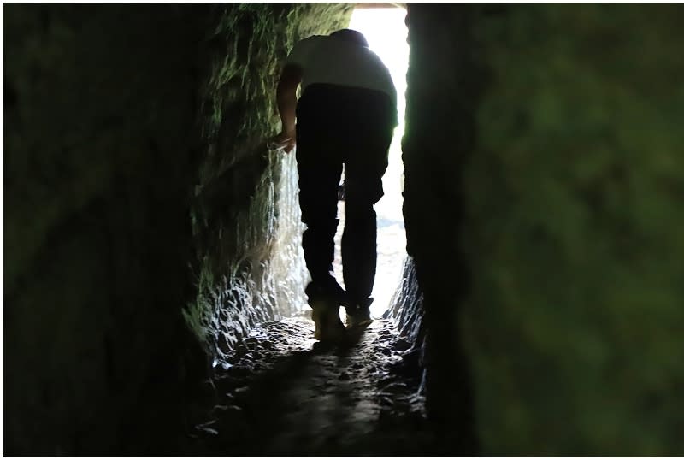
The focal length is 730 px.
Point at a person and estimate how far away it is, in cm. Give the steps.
Location: (323, 152)
Edge pixels: (336, 32), (341, 337)
Span in pixels = √((341 − 336)² + (337 − 32)²) = 305 px
Physical span ≈ 121.0 cm
Distance from the camera = focal length × physical span ÷ span in pixels = 730 × 121.0 ÷ 305 = 289.6 cm
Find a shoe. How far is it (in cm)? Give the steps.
Location: (327, 321)
Edge pixels: (320, 301), (333, 341)
Span in pixels = √((333 − 320)² + (341 − 301)²) = 42 px
Physical span ≈ 17.1 cm
Distance from the camera = focal length × physical span ÷ span in pixels = 730 × 17.1 ÷ 42 = 297.2 cm
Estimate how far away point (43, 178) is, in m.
1.783
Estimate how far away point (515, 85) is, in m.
1.614
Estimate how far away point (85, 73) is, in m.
1.861
